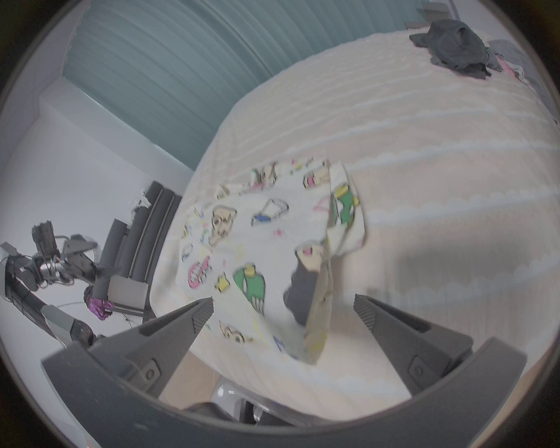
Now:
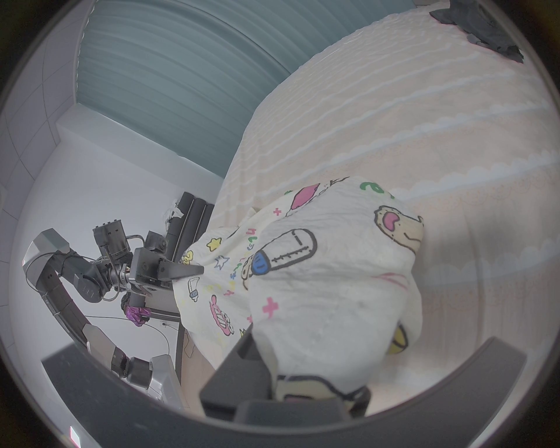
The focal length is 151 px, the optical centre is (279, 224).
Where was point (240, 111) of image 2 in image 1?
[219, 106]
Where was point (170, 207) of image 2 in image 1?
[138, 196]
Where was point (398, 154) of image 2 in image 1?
[331, 146]
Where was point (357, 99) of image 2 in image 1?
[316, 107]
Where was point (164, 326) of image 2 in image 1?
[127, 321]
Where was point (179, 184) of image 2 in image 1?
[149, 172]
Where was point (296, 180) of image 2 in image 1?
[257, 166]
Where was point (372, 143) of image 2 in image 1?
[315, 140]
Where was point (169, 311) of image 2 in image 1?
[131, 306]
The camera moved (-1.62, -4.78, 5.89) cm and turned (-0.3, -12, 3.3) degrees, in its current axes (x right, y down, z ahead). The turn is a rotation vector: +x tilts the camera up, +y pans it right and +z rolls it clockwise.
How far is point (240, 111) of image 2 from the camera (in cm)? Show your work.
In image 1: (219, 106)
Lens distortion: too large to triangulate
Depth by eye ≈ 130.1 cm
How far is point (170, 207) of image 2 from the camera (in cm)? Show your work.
In image 1: (138, 196)
Lens distortion: too large to triangulate
Depth by eye ≈ 167.8 cm
